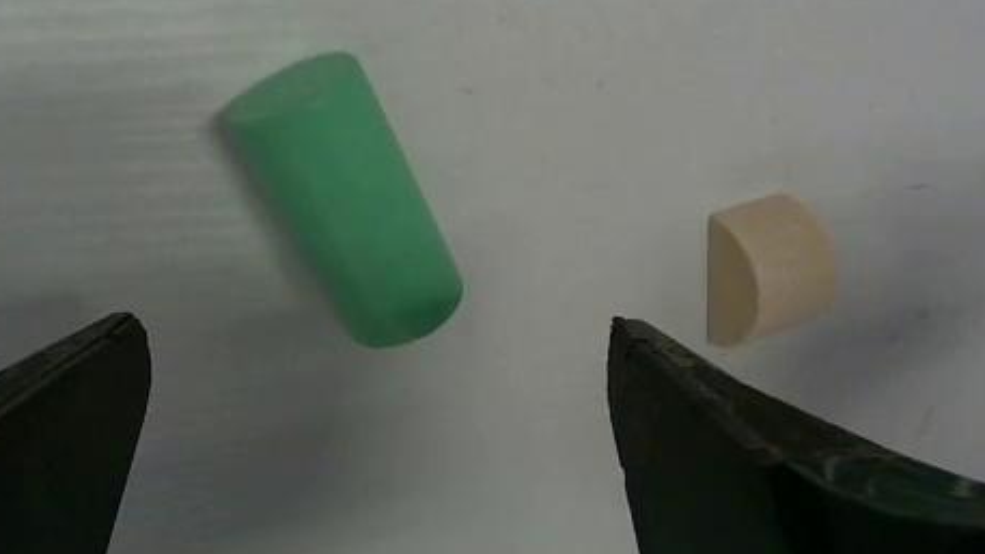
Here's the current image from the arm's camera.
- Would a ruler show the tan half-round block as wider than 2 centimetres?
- yes
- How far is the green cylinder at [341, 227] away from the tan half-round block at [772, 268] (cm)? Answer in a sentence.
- A straight line from the green cylinder to the tan half-round block would be 13.7 centimetres long.
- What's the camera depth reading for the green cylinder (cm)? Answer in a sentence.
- Looking through the camera, the green cylinder is about 17.5 centimetres away.
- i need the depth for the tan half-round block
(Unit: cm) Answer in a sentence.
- The distance between the lens and the tan half-round block is 24.2 centimetres.
